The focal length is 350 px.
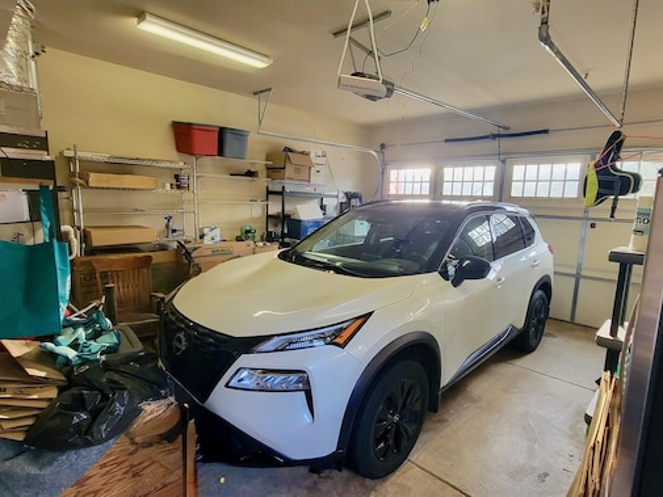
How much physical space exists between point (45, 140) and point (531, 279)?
158 inches

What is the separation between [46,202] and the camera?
146cm

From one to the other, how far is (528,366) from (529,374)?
18 centimetres

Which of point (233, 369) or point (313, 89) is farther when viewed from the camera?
point (313, 89)

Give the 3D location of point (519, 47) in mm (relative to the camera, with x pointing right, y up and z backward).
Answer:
(1618, 1730, -2985)

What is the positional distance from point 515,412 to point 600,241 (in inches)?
121

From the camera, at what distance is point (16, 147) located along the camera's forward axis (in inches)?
96.4

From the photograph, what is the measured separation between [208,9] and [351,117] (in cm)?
371

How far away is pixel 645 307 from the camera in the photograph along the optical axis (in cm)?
60

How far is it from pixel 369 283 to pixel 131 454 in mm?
1273

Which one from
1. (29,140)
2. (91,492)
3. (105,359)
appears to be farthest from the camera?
(29,140)

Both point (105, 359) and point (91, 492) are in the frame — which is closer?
point (91, 492)

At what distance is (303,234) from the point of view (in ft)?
17.7

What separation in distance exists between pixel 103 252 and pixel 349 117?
4.26 meters

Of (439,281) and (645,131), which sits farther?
(645,131)

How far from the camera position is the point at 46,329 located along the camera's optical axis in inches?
59.5

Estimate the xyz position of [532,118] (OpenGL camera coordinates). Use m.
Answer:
(2.81, 1.82, -4.84)

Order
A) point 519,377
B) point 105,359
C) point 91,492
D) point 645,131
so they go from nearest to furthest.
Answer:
point 91,492, point 105,359, point 519,377, point 645,131

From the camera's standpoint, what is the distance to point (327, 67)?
3.66 meters

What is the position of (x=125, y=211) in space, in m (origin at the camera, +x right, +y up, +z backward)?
(-2.40, 0.43, -4.13)

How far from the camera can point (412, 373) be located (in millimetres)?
1858

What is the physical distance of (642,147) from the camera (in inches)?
160

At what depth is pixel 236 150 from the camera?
4.63 metres
